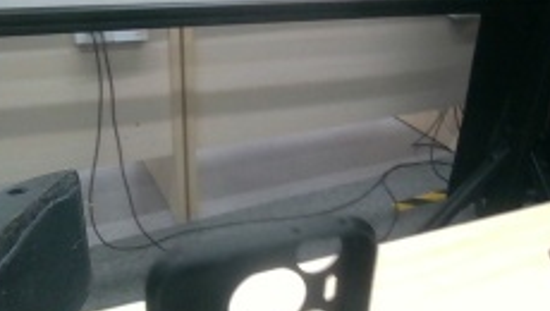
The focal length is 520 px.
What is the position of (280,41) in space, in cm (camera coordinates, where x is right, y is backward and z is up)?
(1.7, -152.6, 33.3)

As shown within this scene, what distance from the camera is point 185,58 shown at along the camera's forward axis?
141.7cm

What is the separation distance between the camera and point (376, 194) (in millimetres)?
1910

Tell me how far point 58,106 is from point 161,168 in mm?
434

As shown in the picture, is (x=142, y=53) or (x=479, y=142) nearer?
(x=142, y=53)

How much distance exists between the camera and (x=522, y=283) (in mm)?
404

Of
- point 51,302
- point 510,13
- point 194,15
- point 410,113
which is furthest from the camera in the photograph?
point 410,113

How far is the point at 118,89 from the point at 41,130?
21.5 cm

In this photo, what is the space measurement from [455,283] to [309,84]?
4.111ft

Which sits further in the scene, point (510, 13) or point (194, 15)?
point (510, 13)

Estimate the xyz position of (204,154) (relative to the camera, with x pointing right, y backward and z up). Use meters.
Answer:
(-0.280, -2.072, 0.004)

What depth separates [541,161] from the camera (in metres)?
1.505

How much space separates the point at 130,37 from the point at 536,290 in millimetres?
1144

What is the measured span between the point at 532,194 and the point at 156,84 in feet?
3.789

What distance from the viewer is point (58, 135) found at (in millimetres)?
1338

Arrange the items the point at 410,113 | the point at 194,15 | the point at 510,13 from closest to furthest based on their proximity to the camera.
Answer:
the point at 194,15
the point at 510,13
the point at 410,113

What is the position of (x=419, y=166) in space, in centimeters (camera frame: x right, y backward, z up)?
(59.0, -211.2, -4.4)

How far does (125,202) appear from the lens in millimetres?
1708

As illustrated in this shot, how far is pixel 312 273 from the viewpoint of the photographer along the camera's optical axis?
177 mm

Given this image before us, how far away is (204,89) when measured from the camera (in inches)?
58.57

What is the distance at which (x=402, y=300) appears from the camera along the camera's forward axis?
405 mm

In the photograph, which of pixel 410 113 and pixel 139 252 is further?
pixel 410 113

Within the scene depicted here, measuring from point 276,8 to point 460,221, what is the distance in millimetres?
1018
